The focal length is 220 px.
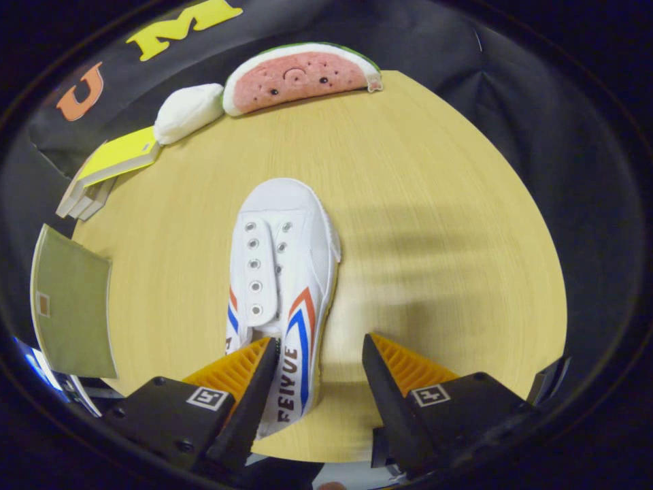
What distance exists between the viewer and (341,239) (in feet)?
0.610

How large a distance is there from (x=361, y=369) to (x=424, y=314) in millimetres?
67

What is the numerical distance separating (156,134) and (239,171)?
0.318 meters

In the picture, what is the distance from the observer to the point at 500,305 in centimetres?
13.1

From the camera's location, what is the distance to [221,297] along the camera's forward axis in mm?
187

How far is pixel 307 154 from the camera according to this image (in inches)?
9.59

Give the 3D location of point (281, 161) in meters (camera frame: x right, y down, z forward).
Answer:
(-0.055, -0.118, 0.247)

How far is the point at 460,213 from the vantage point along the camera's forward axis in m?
0.173

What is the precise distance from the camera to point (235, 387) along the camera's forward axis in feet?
0.249

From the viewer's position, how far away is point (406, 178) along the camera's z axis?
200mm

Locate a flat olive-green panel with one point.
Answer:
(72, 306)

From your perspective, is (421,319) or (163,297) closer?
(421,319)

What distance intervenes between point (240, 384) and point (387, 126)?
12.95 inches

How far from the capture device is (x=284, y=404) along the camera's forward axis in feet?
0.340

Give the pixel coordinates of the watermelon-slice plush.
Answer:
(299, 77)

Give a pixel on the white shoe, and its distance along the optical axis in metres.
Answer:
(278, 271), 0.150 metres

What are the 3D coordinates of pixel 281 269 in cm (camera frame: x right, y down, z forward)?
(-3.1, 2.0, 14.9)

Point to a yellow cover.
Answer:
[113,164]

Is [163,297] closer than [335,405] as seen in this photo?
No

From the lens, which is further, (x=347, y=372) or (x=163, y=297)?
(x=163, y=297)

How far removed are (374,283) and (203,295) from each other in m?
0.165
